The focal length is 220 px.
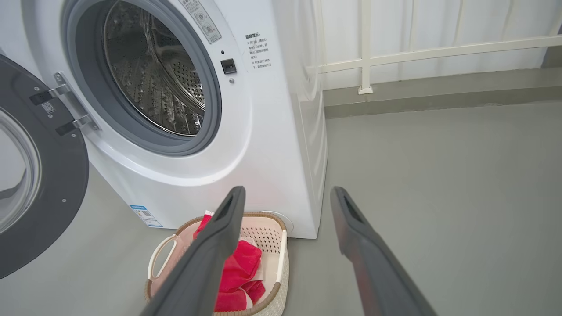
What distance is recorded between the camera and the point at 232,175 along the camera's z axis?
1.674 feet

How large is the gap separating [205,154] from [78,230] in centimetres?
86.5

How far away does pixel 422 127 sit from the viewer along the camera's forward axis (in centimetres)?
99.3

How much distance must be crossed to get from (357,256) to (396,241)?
59.8cm

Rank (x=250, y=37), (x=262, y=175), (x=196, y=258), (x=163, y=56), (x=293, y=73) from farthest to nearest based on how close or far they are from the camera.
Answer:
(x=163, y=56)
(x=262, y=175)
(x=293, y=73)
(x=250, y=37)
(x=196, y=258)

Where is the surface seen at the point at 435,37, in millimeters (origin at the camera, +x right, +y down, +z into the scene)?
(794, -711, 1067)

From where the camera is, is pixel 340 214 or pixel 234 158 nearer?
pixel 340 214

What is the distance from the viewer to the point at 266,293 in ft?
1.755

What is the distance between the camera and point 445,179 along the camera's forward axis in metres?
0.718

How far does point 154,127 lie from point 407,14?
1.280 m

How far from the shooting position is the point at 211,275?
0.068 m

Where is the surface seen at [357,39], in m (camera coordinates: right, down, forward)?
(0.420, -0.748, 1.161)

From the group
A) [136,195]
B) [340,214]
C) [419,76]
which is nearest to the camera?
[340,214]

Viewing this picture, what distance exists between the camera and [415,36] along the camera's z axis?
3.498ft

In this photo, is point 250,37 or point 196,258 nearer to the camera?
point 196,258

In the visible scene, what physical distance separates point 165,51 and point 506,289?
120.0 cm

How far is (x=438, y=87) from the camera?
111.4 centimetres

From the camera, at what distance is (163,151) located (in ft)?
1.782

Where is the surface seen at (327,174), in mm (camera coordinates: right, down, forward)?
(186, -3, 863)

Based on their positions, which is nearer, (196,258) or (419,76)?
(196,258)

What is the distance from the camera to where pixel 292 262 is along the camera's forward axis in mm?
595

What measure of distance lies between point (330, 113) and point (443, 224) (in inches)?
32.66

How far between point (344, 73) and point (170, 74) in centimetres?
96.3
